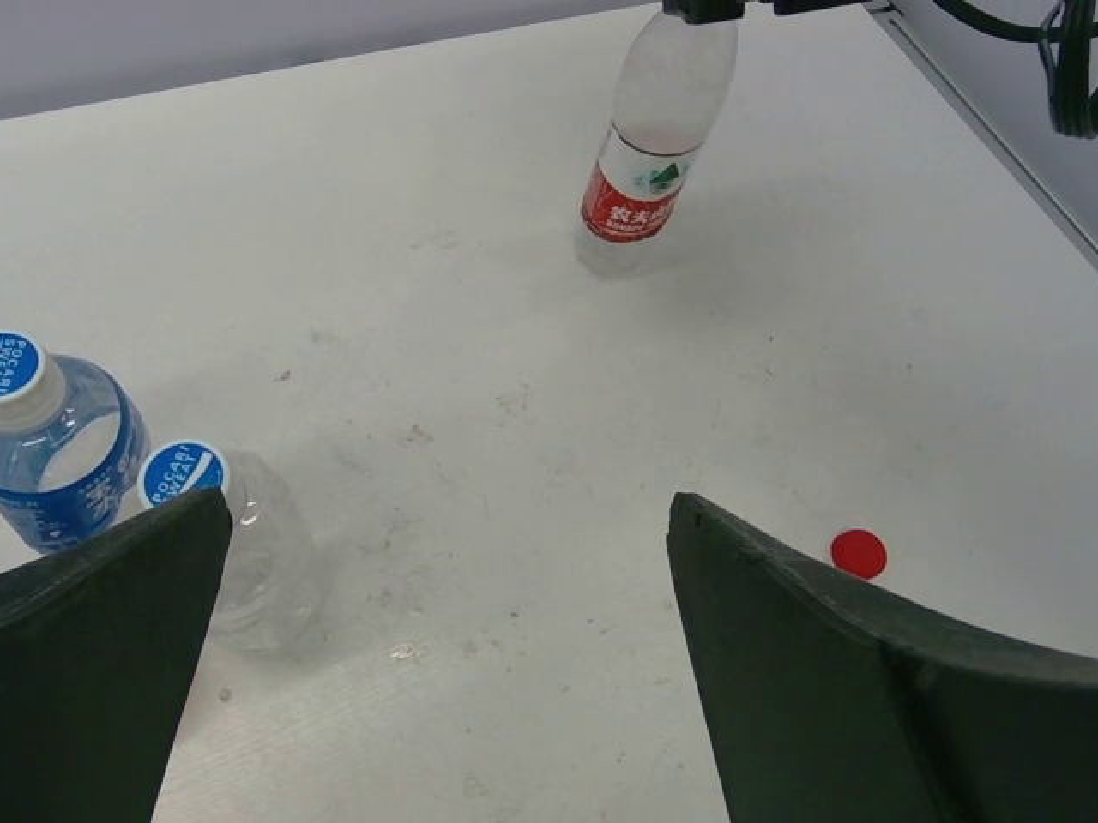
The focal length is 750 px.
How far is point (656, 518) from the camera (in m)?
0.473
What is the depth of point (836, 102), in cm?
66.7
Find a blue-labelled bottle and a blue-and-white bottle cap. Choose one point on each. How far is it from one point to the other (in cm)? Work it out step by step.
Blue-labelled bottle: pixel (54, 429), depth ≈ 26.9 cm
Blue-and-white bottle cap: pixel (184, 467), depth ≈ 23.7 cm
Offset in the image plane ≈ 6.2 cm
Depth offset = 26.9 - 23.7 = 3.2 cm
Straight-line distance = √(offset in the image plane² + depth offset²) = √(6.2² + 3.2²) = 7.0 cm
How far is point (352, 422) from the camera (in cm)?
48.0
